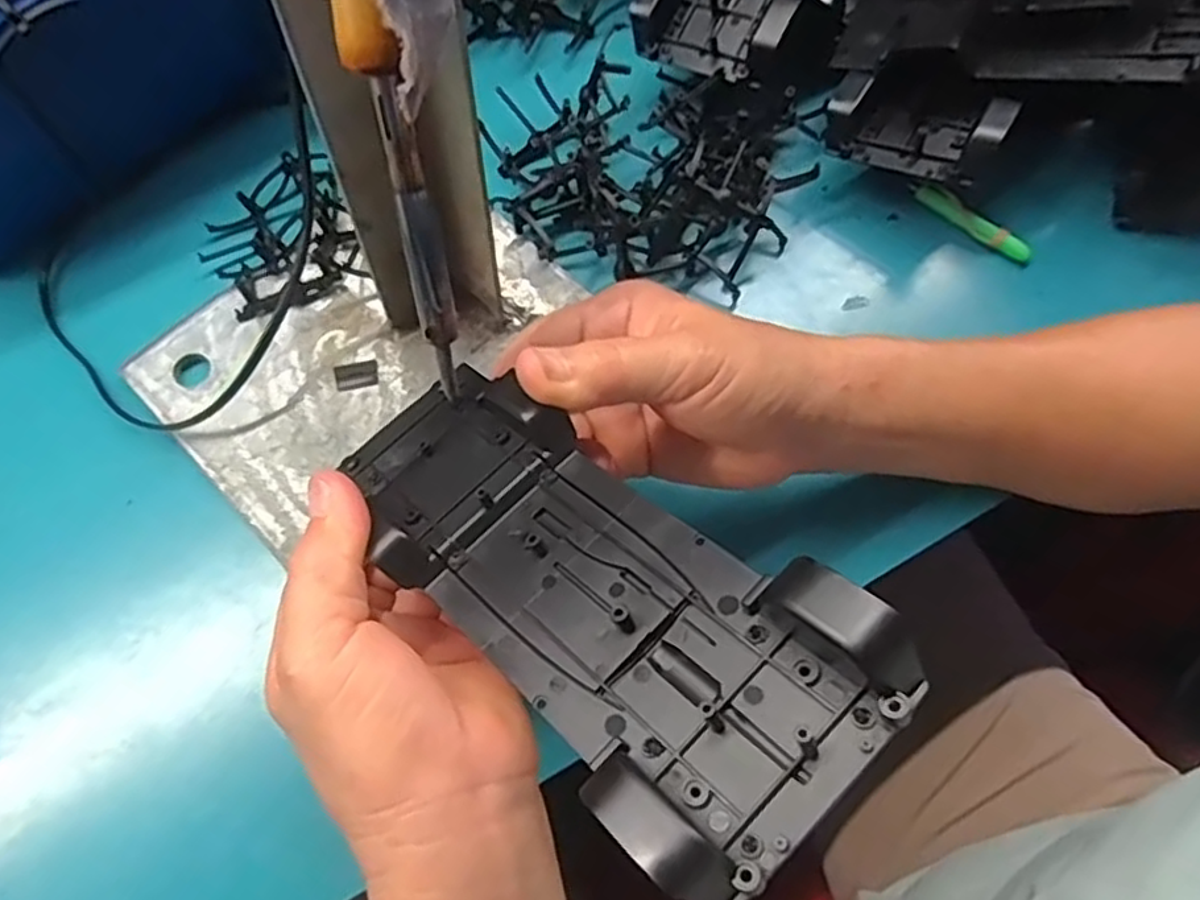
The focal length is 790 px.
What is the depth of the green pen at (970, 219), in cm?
40.1
